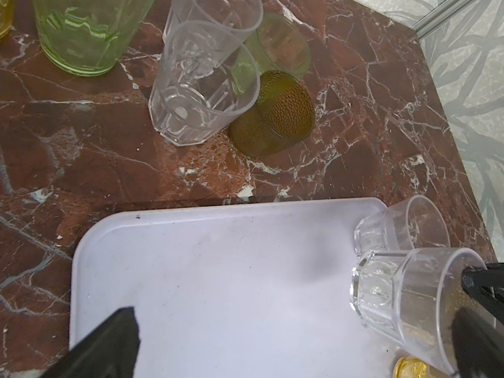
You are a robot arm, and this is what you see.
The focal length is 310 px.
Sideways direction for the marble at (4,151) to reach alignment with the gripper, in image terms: right.
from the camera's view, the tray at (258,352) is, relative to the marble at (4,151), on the right.
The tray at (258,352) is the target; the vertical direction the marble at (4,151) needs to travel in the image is down.
